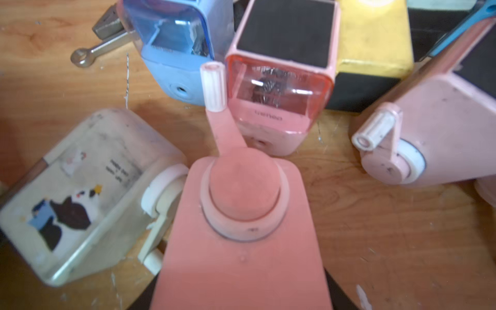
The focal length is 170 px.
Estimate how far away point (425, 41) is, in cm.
15.3
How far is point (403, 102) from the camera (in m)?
0.094
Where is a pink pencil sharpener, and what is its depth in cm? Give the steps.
Location: (283, 49)
Opposite edges: (227, 72), (334, 80)
Apparent size = sqrt((334 - 227)^2 + (80 - 72)^2) = 107 px
Actual size ≈ 5.2 cm
Distance from the camera = focal length * actual size / apparent size = 170 * 5.2 / 107 = 8.3 cm
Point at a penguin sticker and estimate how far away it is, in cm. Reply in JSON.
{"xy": [61, 221], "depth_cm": 9.1}
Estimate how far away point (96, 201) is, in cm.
9.4
